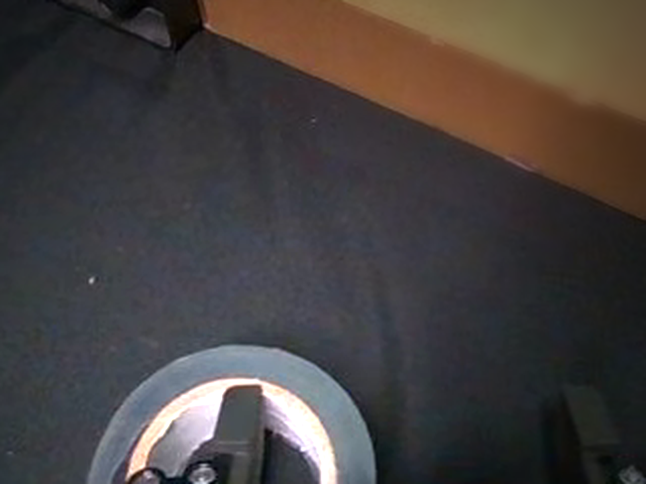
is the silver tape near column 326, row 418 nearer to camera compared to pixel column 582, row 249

yes

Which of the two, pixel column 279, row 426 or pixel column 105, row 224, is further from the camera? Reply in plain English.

That would be pixel column 105, row 224.

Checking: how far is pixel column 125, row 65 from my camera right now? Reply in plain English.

Depth: 26.1 centimeters.

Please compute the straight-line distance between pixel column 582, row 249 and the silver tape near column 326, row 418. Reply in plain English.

Best guess: 8.6 centimeters.

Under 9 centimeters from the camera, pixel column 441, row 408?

no

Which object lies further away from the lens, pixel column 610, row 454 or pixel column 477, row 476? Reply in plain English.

That's pixel column 477, row 476.

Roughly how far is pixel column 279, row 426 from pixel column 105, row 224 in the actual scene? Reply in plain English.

Around 7.9 centimeters, point to point.

